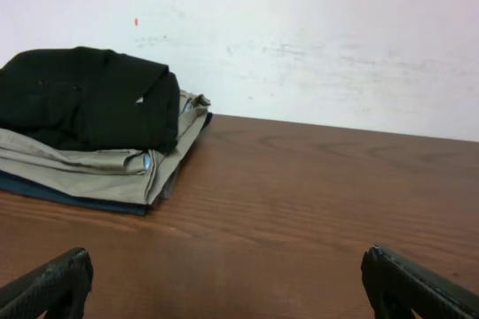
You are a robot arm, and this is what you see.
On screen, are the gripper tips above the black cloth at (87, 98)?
No.

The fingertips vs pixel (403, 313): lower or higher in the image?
In the image, the fingertips appear higher than pixel (403, 313).

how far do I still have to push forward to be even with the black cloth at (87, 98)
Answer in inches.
Something like 11.0 in.

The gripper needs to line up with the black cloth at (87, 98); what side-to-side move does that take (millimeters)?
Approximately 174 mm to the left.

